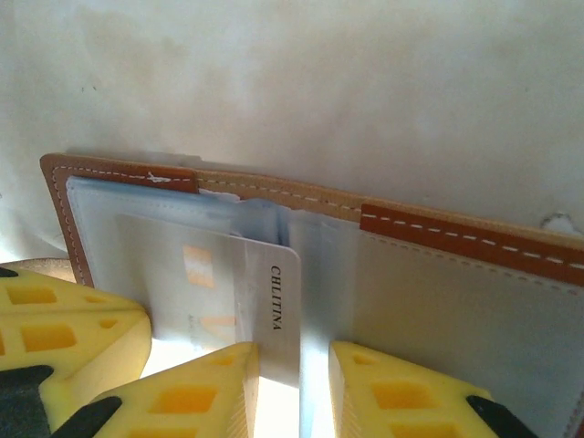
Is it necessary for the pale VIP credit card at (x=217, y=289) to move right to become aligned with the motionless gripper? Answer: yep
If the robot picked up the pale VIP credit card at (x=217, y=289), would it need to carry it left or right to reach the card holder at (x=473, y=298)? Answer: right
